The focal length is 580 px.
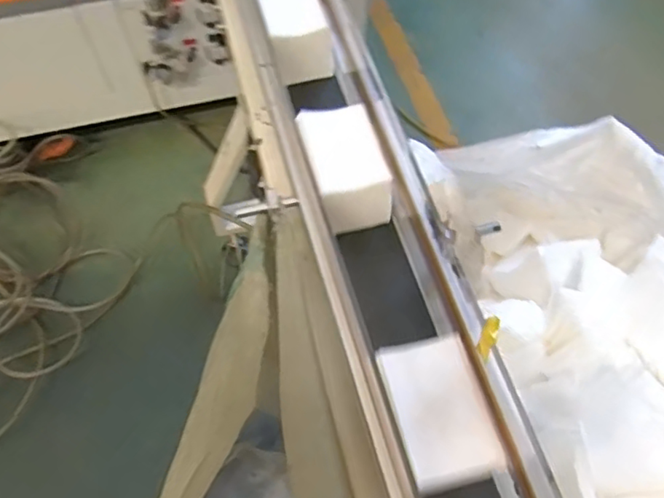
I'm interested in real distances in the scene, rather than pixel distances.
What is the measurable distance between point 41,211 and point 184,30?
0.728 meters

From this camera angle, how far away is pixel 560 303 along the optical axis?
0.954 meters

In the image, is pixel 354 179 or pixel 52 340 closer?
pixel 354 179

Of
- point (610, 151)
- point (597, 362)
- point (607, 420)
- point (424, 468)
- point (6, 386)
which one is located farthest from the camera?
point (6, 386)

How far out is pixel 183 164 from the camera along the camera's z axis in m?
1.886

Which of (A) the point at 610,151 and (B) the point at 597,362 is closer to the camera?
(B) the point at 597,362

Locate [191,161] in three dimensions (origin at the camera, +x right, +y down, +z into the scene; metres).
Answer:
(-0.455, -0.285, 1.886)

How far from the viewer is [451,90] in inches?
84.17

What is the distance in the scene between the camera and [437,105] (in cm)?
202.1

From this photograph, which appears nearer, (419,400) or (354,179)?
(419,400)

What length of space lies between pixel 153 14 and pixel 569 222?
119.4cm

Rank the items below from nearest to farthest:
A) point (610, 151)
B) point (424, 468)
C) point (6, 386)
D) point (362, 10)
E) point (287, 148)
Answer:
point (424, 468) → point (287, 148) → point (610, 151) → point (6, 386) → point (362, 10)

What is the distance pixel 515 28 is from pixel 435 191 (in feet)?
5.983

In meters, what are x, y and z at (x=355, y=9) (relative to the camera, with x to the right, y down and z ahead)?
(0.066, -0.668, 1.622)

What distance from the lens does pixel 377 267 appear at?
35.93 inches

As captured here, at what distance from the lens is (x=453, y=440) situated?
0.507 meters

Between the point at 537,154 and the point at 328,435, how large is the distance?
74.9 centimetres

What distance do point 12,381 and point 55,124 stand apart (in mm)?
774

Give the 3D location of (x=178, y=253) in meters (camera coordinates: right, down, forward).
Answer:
(-0.426, 0.011, 1.609)

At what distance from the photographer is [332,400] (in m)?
0.530

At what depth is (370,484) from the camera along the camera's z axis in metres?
0.486

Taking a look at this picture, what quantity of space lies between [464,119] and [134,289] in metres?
1.241

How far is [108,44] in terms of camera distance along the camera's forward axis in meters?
1.623
